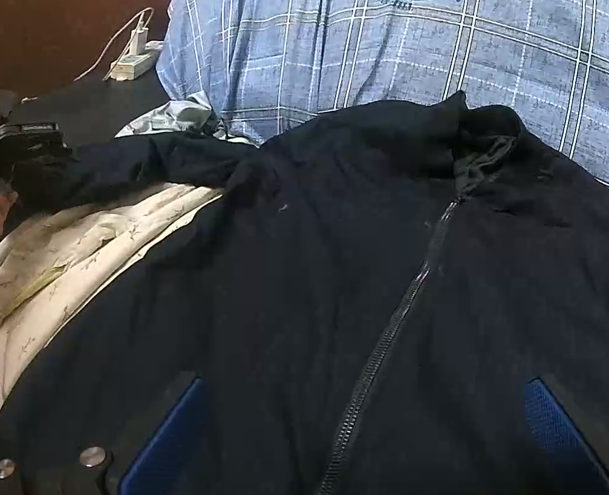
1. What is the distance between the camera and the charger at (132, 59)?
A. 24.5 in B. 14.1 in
A.
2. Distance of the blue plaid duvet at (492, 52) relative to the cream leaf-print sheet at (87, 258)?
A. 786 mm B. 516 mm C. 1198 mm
B.
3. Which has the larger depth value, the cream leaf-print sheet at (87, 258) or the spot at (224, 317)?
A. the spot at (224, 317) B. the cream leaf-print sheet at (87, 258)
B.
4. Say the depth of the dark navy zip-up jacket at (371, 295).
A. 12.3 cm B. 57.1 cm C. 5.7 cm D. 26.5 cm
D.
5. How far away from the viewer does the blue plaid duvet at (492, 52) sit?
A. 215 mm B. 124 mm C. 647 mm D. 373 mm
D.
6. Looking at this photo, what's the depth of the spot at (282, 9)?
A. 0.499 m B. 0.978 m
A.
